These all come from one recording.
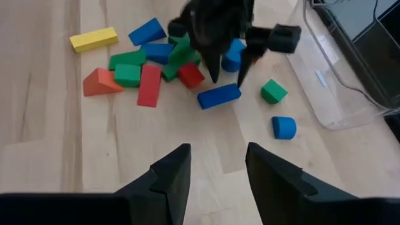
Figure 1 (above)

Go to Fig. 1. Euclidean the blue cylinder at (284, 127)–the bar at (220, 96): 115 mm
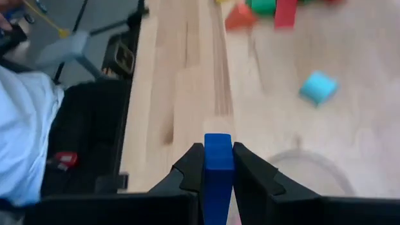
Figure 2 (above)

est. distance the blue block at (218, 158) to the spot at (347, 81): 246 mm
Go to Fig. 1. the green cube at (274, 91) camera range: 360 mm
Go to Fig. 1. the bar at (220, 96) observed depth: 346 mm
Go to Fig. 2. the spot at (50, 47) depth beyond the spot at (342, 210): 705 mm
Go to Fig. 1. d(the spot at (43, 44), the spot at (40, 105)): 119 mm
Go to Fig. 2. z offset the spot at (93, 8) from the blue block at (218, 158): 2407 mm
